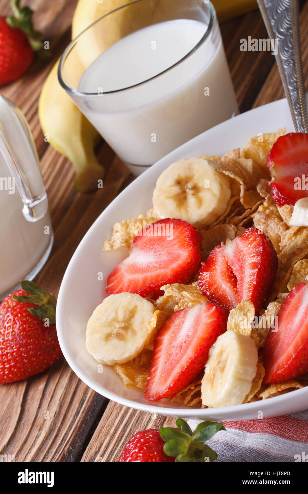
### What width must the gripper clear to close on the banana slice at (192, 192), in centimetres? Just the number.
2.9

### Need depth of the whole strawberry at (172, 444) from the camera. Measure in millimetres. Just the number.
271

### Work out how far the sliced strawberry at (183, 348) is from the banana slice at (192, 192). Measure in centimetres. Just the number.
7.9

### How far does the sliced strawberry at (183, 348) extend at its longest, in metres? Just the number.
0.042

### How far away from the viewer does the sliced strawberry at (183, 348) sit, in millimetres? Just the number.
291

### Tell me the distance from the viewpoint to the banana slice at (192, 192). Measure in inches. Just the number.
13.5

